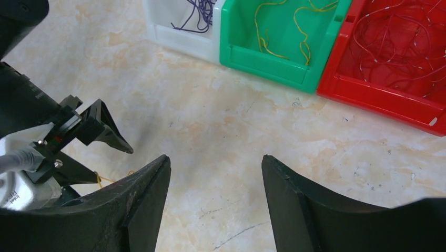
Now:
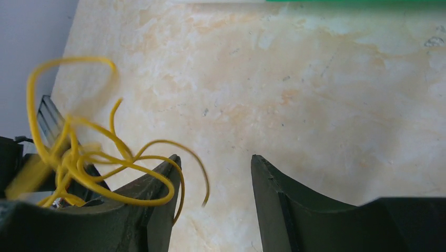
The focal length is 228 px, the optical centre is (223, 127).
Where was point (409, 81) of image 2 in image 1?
[285, 120]
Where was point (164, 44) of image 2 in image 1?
[135, 68]
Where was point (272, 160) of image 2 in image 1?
[216, 157]
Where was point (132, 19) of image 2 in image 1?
[100, 37]
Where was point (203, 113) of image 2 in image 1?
[169, 124]
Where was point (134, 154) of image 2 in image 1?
hidden
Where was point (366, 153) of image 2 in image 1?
[265, 154]
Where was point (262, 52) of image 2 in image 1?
[213, 91]
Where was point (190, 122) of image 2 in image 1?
[157, 130]
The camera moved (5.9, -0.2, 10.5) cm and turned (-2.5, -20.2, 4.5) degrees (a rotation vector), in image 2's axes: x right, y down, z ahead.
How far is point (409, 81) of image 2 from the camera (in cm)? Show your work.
In image 1: (285, 120)
Lens distortion: small
Without the rotation = (285, 120) rotated by (2.5, 20.2, -4.5) degrees = (384, 98)
Shift in x = 384 - 409 = -25 px
Pixels from centre = 384 - 223 = 161 px
Depth = (focal length * move right - pixels from centre * move ahead) / shift = (228 * 5.9 - 161 * 10.5) / (-25) = (1345.2 - 1690.5) / (-25) = -345.3 / (-25) = 13.8 cm
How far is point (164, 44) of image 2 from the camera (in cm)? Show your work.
In image 1: (135, 68)
Lens distortion: small
Without the rotation = (135, 68) rotated by (2.5, 20.2, -4.5) degrees = (214, 65)
Shift in x = 214 - 164 = 50 px
Pixels from centre = 214 - 223 = -9 px
Depth = (focal length * move right - pixels from centre * move ahead) / shift = (228 * 5.9 - (-9) * 10.5) / 50 = (1345.2 - (-94.5)) / 50 = 1439.7 / 50 = 28.8 cm
